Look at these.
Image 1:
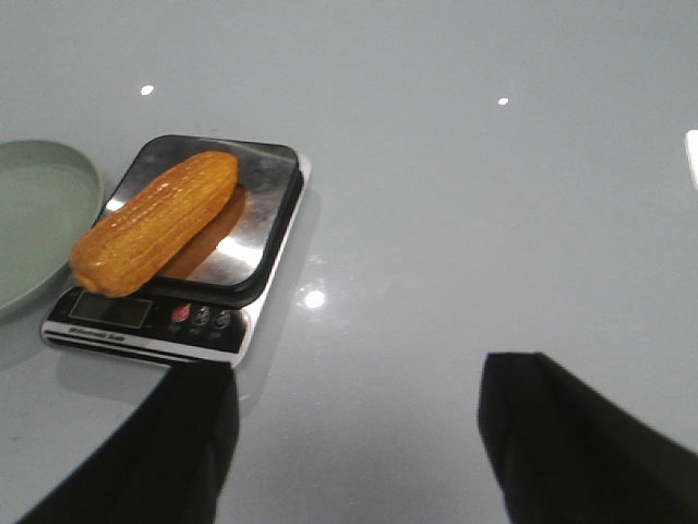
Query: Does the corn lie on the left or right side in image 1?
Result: left
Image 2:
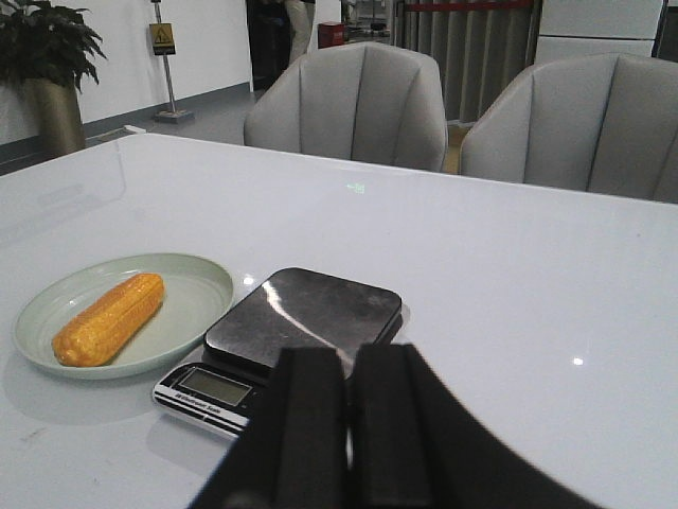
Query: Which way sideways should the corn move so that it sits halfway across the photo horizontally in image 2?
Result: right
